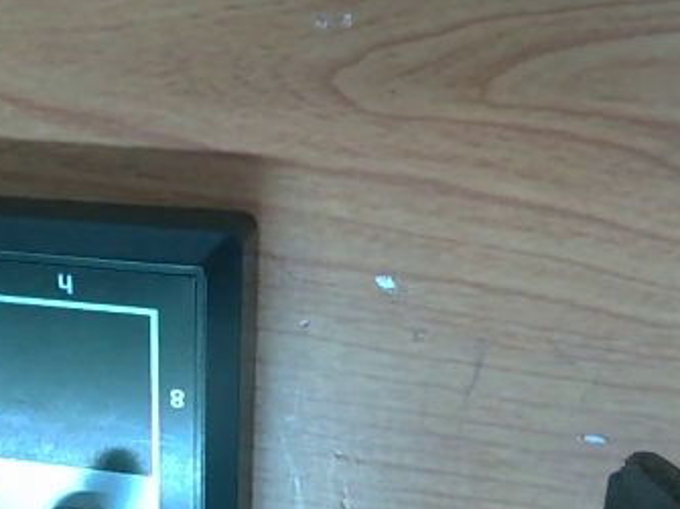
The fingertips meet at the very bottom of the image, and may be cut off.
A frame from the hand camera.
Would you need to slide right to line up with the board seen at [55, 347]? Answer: No
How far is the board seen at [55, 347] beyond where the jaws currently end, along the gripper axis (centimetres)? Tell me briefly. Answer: Roughly 4.4 centimetres ahead of the tips.
